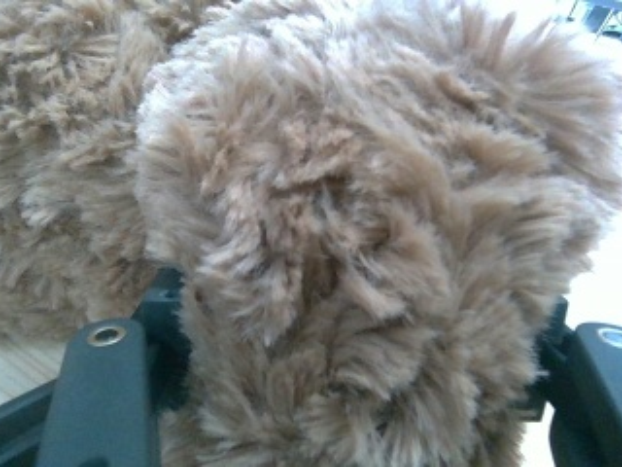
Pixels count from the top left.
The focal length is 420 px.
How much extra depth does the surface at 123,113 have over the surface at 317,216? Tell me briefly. It's 1.5 inches deeper.
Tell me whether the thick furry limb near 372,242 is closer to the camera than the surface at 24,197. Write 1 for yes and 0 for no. 1
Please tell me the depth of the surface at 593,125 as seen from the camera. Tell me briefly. It's about 3.0 inches away.
